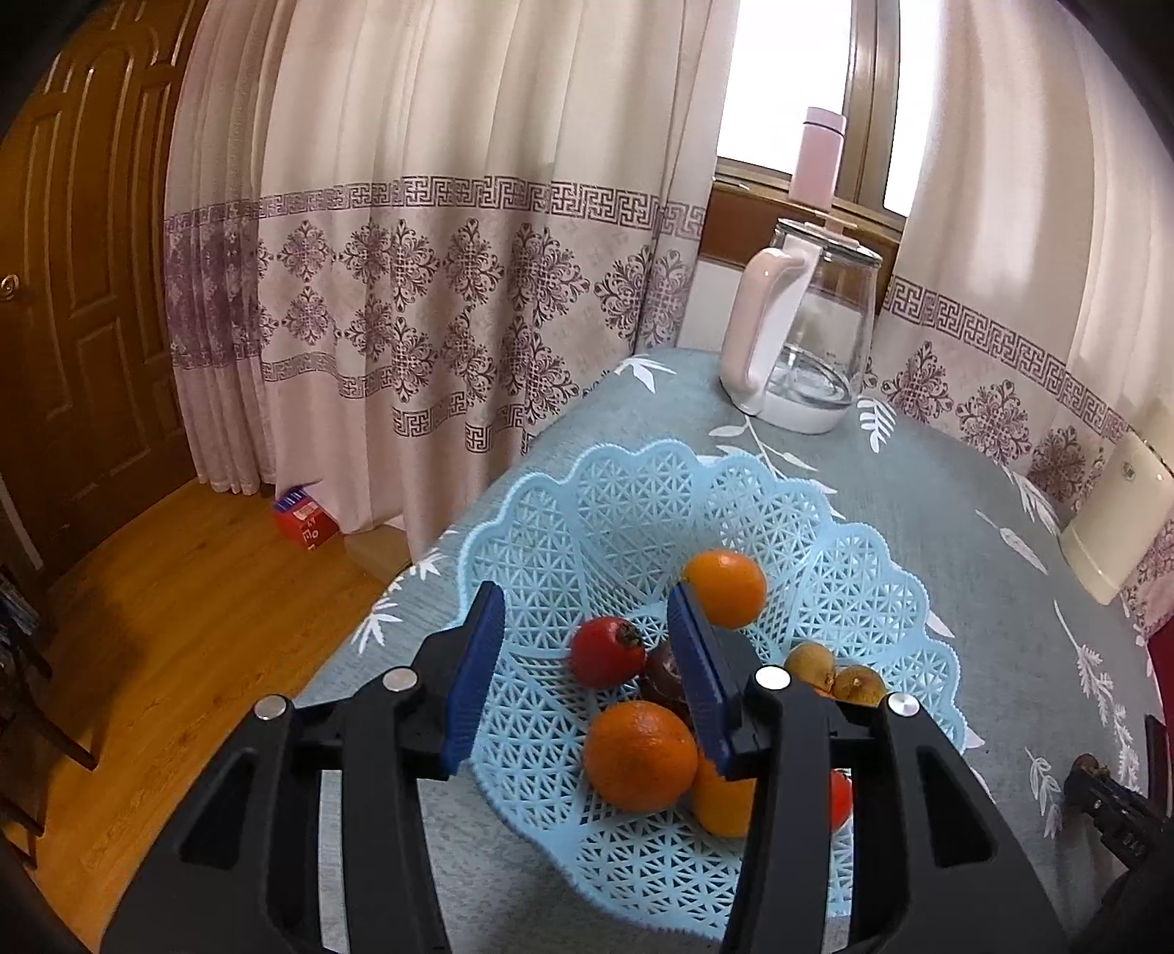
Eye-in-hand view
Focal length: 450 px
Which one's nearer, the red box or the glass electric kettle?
the glass electric kettle

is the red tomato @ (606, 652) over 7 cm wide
no

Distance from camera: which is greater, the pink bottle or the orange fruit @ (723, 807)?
the pink bottle

